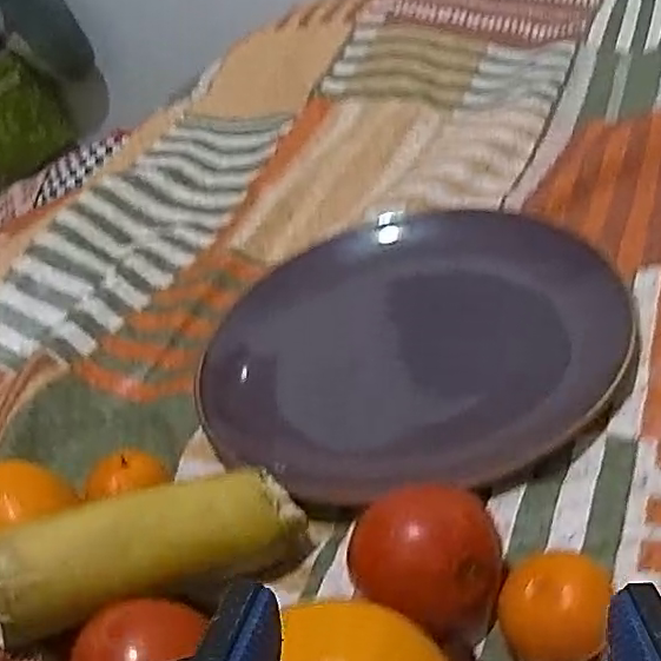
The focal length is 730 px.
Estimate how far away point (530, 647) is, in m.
0.20
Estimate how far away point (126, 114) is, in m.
1.53
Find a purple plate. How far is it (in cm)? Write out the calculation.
Pixel: (417, 349)
Endpoints: (195, 394), (636, 317)
Apparent span = √((636 - 195)² + (394 - 317)²) = 448 px
Real span ≈ 19.1 cm
Depth = focal length · real span / apparent span = 730 · 19.1 / 448 = 31.1 cm
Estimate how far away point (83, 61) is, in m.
1.37
